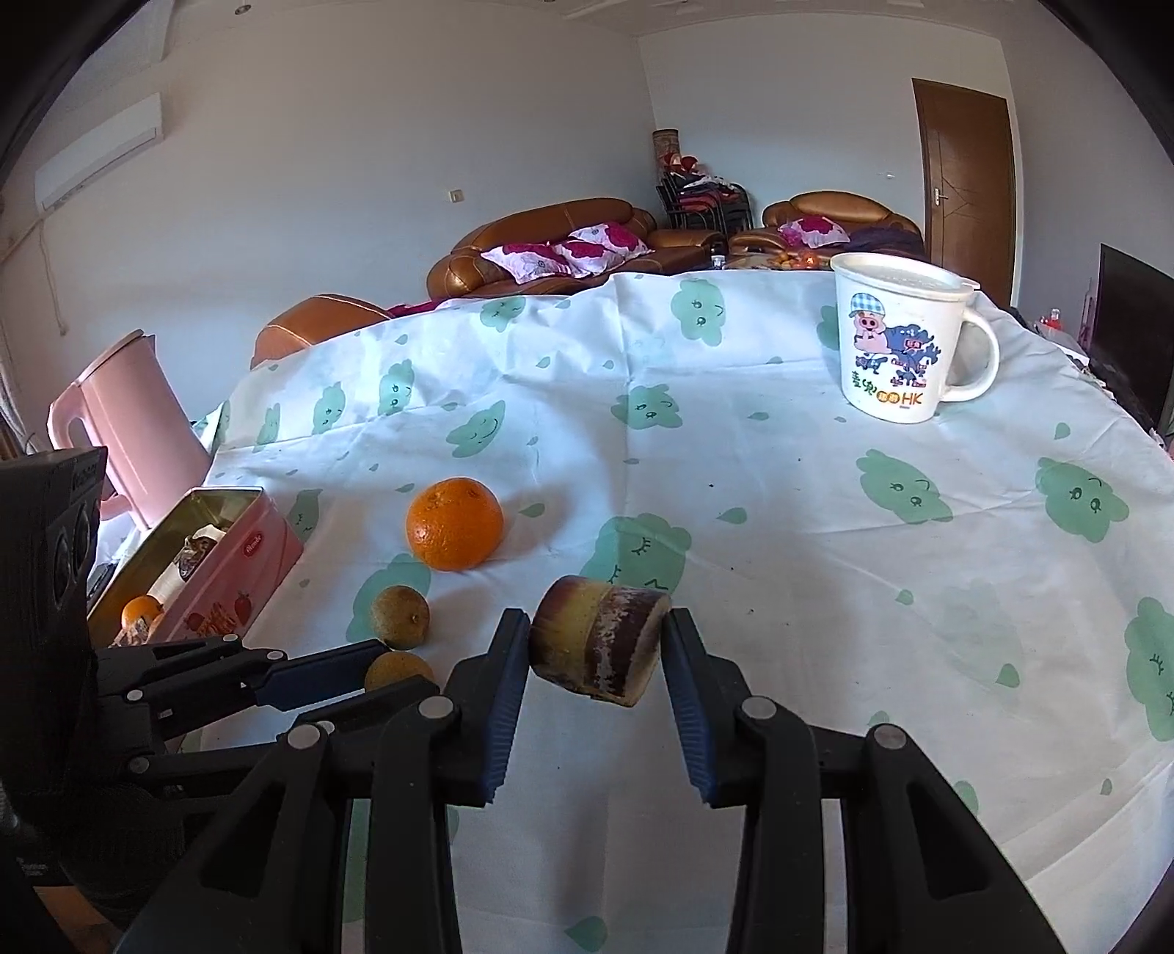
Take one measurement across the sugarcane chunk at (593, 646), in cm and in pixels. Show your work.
Real span: about 3.1 cm
Endpoints: (584, 695), (607, 582)
Span in pixels = sqrt((607 - 584)^2 + (695 - 582)^2) = 115 px
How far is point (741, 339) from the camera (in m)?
0.329
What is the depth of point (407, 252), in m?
2.281
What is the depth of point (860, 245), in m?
2.438
